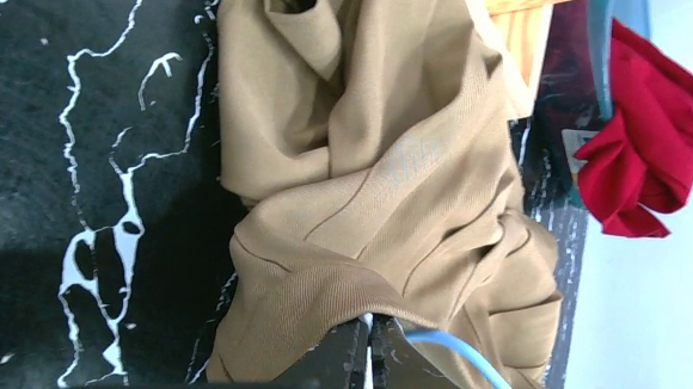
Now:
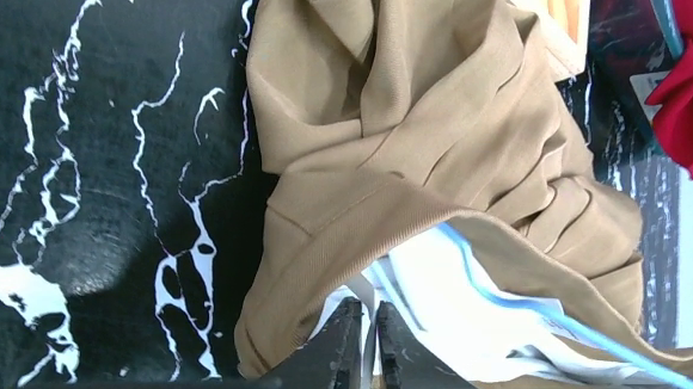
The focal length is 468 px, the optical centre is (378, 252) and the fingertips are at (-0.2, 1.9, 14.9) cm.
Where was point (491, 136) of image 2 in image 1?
[450, 172]
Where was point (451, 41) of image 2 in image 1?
[422, 76]
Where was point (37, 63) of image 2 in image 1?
out of view
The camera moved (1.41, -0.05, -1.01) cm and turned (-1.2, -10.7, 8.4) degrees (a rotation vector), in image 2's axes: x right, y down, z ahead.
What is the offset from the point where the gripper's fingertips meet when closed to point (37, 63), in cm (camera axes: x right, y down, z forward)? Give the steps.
Same point in image 1: out of view, so can't triangulate
Depth ≈ 15.9 cm
Right of the camera ≈ -11.8 cm
Down from the camera ≈ -6.5 cm
Offset = (right, down, depth) - fingertips = (-11.8, -6.5, 15.9) - (-0.2, 1.9, 14.9) = (-11.6, -8.4, 1.0) cm
Between the fingers? no
